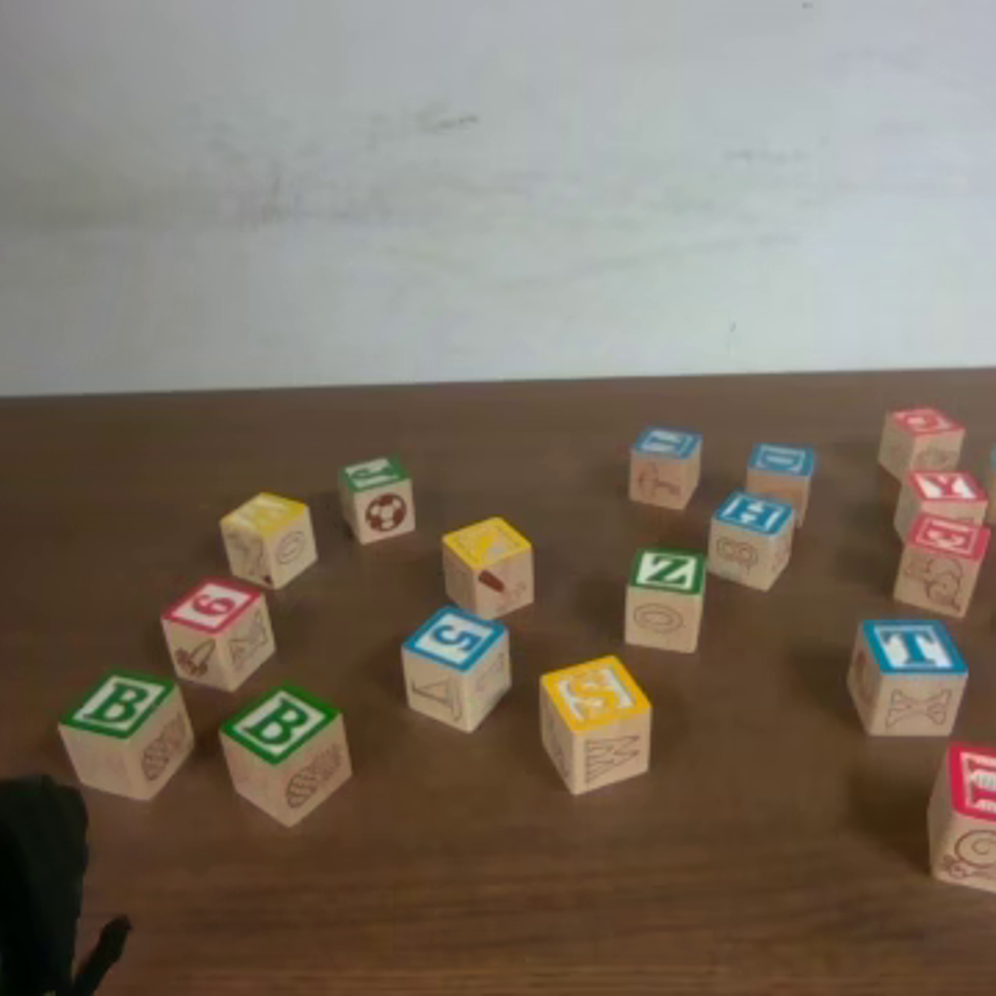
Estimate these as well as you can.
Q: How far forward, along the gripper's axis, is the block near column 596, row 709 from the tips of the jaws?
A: 0.170 meters or so.
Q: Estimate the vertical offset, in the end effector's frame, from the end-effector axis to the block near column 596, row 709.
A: Move the gripper 0.125 meters down.
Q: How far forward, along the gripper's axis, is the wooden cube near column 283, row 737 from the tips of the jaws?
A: 0.160 meters or so.
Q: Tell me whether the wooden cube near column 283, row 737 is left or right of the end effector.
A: I'm going with left.
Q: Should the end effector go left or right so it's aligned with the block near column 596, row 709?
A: It's right for the block near column 596, row 709.
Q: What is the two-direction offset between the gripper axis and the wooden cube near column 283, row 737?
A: Move 0.080 meters left and 0.128 meters down.
